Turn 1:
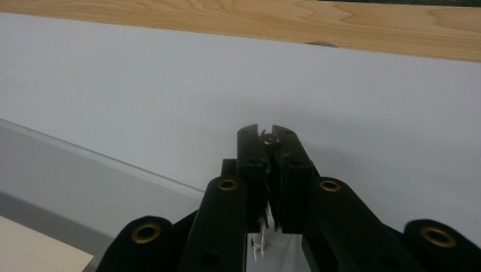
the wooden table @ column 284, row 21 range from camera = 0.245 m
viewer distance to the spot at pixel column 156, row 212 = 0.150 m
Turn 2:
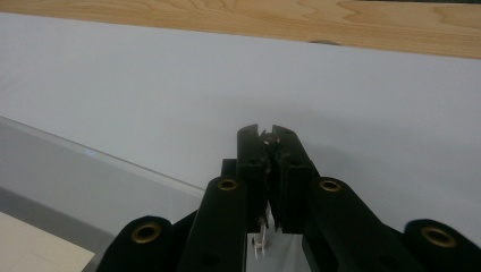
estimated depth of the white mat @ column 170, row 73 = 0.208 m
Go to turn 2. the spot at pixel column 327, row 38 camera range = 0.221 m
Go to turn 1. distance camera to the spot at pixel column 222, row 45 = 0.213 m
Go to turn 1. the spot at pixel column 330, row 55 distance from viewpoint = 0.186 m
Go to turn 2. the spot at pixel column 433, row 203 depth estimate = 0.124 m
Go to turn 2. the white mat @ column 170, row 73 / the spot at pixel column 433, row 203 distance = 0.198 m
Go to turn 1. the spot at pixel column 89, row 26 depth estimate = 0.270 m
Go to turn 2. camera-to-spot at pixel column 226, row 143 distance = 0.164 m
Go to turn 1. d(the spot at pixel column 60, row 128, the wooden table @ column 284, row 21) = 0.224 m
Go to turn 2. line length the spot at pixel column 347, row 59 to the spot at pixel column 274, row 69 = 0.053 m
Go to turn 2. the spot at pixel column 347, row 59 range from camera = 0.178 m
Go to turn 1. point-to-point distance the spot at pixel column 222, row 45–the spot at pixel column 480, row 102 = 0.182 m
